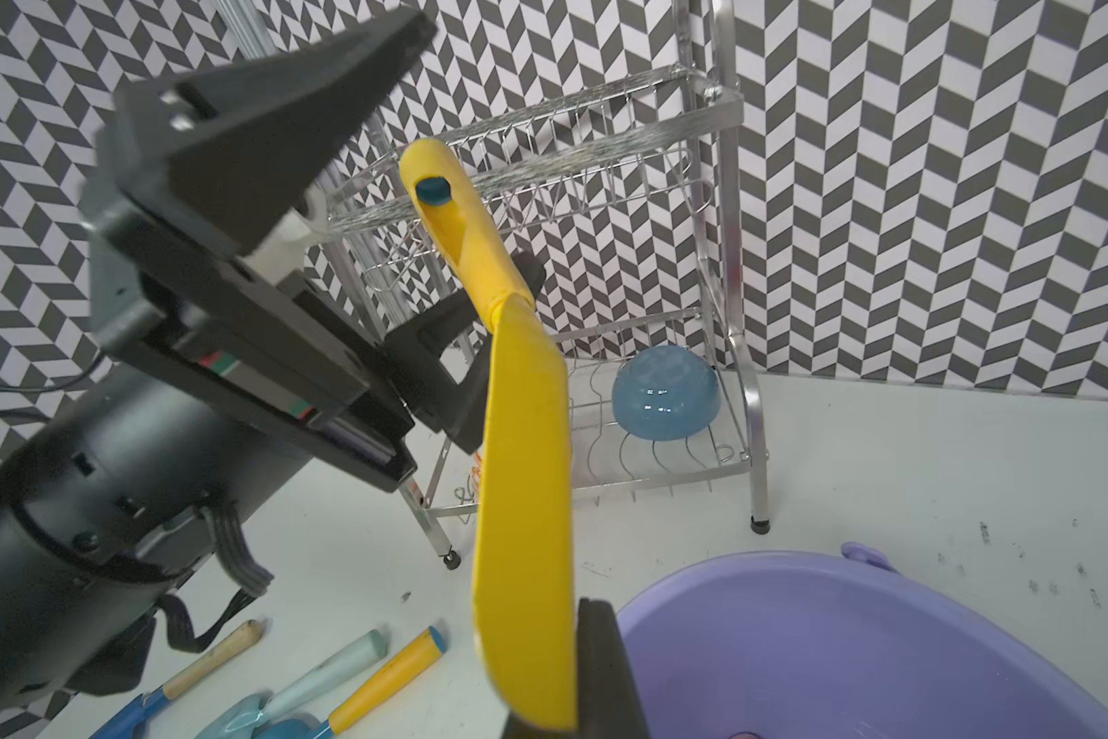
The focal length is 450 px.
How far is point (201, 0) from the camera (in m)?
0.565
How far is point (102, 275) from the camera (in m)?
0.098
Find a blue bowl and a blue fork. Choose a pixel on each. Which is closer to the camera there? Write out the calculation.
Blue bowl: pixel (666, 389), depth ≈ 44.6 cm
Blue fork: pixel (390, 673), depth ≈ 38.1 cm
Depths: 38.1 < 44.6
Closer to the camera: blue fork
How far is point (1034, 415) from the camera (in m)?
0.422
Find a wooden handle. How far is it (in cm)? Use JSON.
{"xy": [199, 665], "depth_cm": 44.1}
